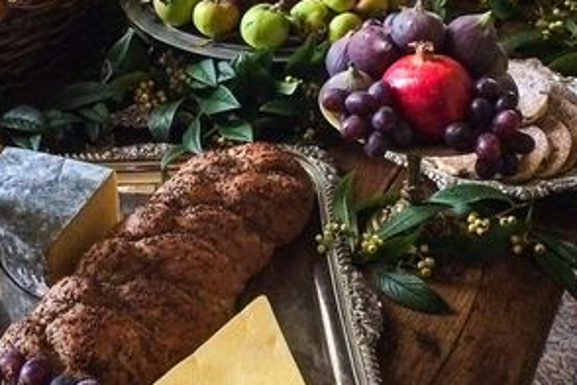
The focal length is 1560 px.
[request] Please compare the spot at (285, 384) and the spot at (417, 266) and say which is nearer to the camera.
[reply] the spot at (285, 384)
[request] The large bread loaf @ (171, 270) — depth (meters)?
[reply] 1.30 metres
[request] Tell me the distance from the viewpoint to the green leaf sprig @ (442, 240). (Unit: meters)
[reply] 1.42 metres
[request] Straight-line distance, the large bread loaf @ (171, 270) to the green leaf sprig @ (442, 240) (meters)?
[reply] 0.27 metres
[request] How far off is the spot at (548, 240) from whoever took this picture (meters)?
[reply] 1.42 metres
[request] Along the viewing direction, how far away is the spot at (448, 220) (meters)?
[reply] 1.45 metres
